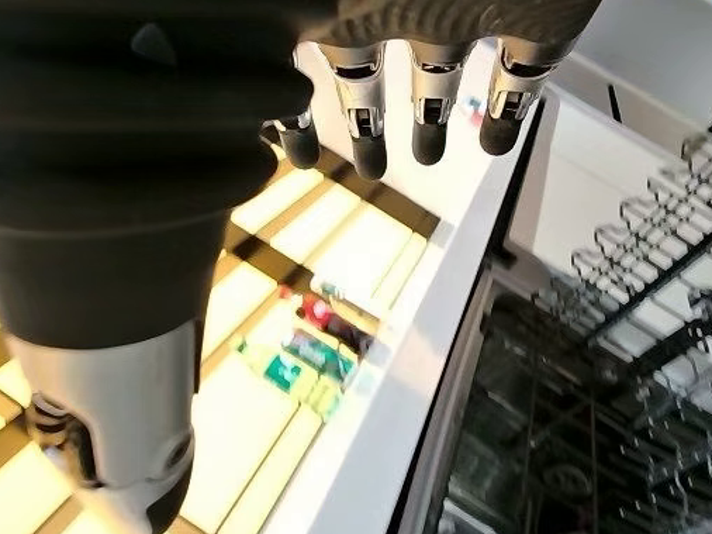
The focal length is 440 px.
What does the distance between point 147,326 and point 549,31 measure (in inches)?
3.46

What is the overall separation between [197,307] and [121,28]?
1.50 inches

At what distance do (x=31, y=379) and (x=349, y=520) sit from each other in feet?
0.652

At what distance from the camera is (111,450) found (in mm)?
69

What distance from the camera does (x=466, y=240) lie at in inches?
17.53

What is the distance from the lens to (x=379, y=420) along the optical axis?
0.883 ft

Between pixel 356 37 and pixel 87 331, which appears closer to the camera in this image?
pixel 87 331

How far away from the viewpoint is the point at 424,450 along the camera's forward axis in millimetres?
268

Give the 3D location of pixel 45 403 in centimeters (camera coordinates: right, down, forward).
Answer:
(-4.5, 2.0, 6.5)

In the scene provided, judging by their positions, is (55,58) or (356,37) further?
(356,37)

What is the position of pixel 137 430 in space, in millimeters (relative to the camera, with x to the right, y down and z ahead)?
(-34, 25, 70)

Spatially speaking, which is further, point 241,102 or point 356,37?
point 356,37

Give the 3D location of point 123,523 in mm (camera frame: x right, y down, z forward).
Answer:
(-41, 45, 79)

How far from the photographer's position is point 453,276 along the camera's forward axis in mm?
398

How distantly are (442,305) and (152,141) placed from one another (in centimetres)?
33.3

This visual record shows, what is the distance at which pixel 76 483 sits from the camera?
0.072 m

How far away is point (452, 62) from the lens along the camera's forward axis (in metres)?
0.118

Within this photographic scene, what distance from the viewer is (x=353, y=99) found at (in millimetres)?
144

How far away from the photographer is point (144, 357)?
0.065 metres
